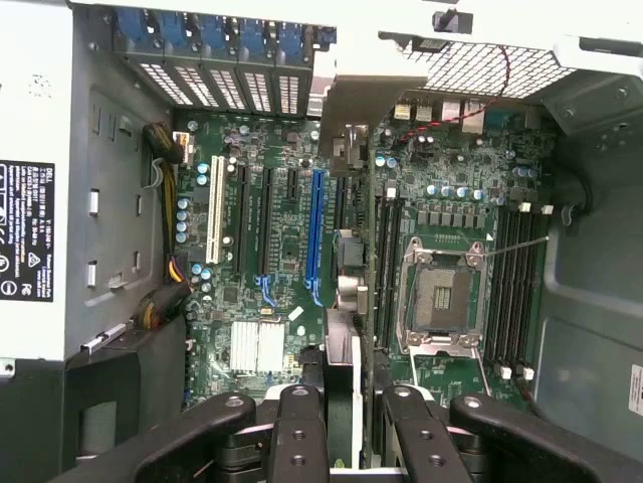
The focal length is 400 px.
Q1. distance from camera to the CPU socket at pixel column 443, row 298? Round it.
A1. 35 cm

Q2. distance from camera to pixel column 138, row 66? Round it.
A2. 23 cm

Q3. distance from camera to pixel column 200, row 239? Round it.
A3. 33 cm

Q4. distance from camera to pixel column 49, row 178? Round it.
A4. 18 cm

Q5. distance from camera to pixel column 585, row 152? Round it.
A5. 31 cm

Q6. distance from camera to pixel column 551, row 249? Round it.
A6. 35 cm

